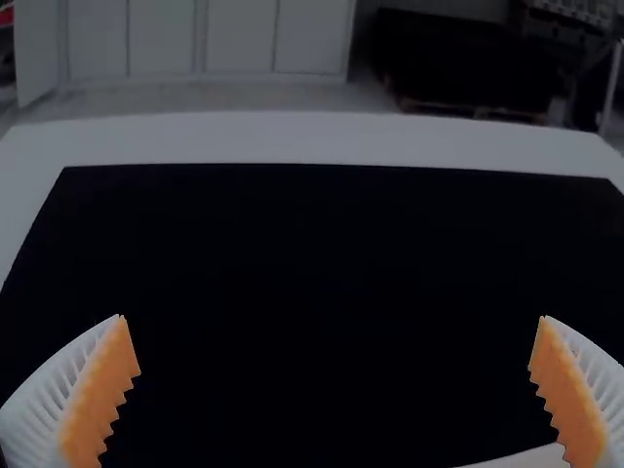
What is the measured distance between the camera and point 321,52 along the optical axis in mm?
3222

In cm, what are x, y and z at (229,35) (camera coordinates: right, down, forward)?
(-69.2, -130.1, 307.4)

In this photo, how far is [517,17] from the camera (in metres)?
3.606

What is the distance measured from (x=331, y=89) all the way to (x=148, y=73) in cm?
121.2

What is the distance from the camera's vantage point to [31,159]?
796mm

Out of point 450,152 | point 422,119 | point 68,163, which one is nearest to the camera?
point 68,163

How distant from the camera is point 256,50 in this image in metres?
3.157

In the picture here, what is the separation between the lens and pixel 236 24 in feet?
9.972

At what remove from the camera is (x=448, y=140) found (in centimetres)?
98.8

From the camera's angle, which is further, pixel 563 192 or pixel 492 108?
pixel 492 108

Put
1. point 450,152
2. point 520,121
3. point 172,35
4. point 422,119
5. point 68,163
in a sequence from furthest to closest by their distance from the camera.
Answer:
point 520,121 > point 172,35 > point 422,119 > point 450,152 > point 68,163

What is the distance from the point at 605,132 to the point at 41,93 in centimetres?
372.5

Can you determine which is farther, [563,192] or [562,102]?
[562,102]

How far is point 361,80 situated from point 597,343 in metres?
3.280

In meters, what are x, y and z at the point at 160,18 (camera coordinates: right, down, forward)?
(-1.130, -1.416, 2.922)

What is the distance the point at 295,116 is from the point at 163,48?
2.485 m

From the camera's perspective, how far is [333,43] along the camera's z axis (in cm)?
319.8

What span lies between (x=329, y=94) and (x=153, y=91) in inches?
44.54

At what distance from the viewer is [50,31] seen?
2721 millimetres

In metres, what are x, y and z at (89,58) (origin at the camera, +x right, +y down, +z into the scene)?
(-1.651, -1.220, 2.968)

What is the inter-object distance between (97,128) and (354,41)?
3.043 m

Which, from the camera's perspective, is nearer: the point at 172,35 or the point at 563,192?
the point at 563,192

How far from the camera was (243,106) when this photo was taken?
116.90 inches
